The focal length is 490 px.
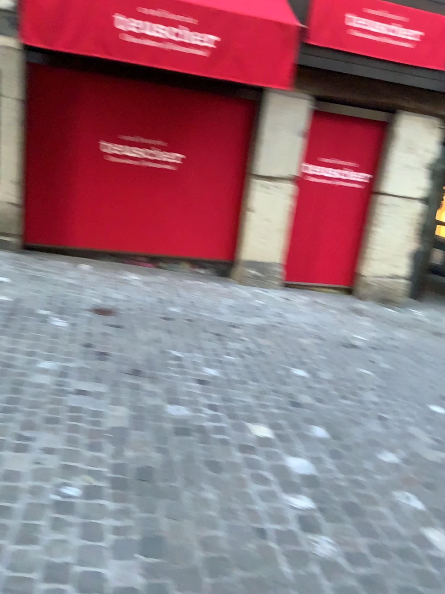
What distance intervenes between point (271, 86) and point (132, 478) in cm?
373

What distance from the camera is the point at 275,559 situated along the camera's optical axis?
174 cm

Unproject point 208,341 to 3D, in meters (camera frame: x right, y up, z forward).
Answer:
(-0.10, -0.40, 3.87)

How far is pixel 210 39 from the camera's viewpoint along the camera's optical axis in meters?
4.27

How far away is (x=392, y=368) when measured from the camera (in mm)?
4043

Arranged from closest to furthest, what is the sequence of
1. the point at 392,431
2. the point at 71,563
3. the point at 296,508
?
the point at 71,563 < the point at 296,508 < the point at 392,431

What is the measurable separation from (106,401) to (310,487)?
3.72ft

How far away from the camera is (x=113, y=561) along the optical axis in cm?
158

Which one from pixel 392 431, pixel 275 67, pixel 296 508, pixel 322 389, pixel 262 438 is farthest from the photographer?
pixel 275 67

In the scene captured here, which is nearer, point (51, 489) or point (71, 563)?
point (71, 563)

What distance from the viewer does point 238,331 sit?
13.8 ft

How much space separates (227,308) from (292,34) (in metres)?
2.58

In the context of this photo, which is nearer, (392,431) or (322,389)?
(392,431)

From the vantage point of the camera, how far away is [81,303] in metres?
4.11

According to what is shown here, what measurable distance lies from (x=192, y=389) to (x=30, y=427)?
3.31 ft

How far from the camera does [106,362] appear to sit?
123 inches

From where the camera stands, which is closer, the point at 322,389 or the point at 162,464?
the point at 162,464

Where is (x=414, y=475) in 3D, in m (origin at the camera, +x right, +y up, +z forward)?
(0.98, -0.94, 2.49)

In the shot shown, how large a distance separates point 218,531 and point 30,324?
2.22 meters

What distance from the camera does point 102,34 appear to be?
409cm

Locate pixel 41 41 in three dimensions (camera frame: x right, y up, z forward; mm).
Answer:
(-1481, 2045, 4047)

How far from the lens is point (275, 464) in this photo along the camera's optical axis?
235cm

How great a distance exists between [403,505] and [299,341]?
2.13 m
